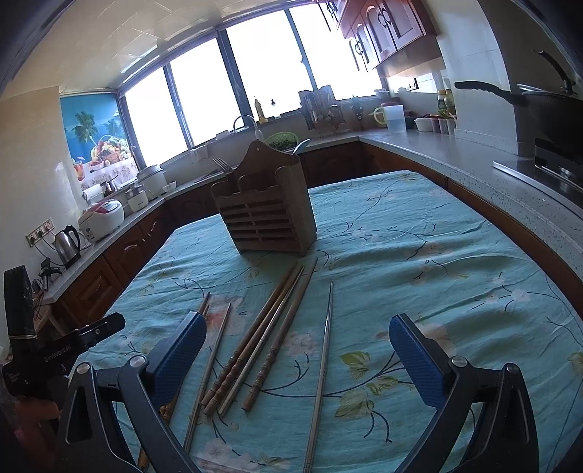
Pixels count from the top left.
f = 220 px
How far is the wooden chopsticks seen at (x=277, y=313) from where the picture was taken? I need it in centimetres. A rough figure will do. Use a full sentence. In this image, the depth of the wooden chopsticks seen at (x=277, y=313) is roughly 25 cm.
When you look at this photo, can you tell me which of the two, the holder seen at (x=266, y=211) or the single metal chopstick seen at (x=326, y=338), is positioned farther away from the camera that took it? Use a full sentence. Between the holder seen at (x=266, y=211) and the single metal chopstick seen at (x=326, y=338), the one lying at greater depth is the holder.
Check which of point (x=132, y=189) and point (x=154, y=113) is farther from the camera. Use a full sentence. When point (x=132, y=189) and point (x=154, y=113) are compared by camera distance, the farther is point (x=154, y=113).
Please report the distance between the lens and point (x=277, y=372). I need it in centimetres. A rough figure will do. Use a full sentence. As far as I can tell, point (x=277, y=372) is 19 cm from the camera.
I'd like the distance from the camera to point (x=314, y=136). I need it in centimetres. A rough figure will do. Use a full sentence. Along the camera's viewing axis, point (x=314, y=136) is 160 cm out.
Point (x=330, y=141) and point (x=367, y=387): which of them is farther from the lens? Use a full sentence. Given point (x=330, y=141) and point (x=367, y=387), the farther one from the lens is point (x=330, y=141).
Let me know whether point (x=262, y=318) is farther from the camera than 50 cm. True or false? false
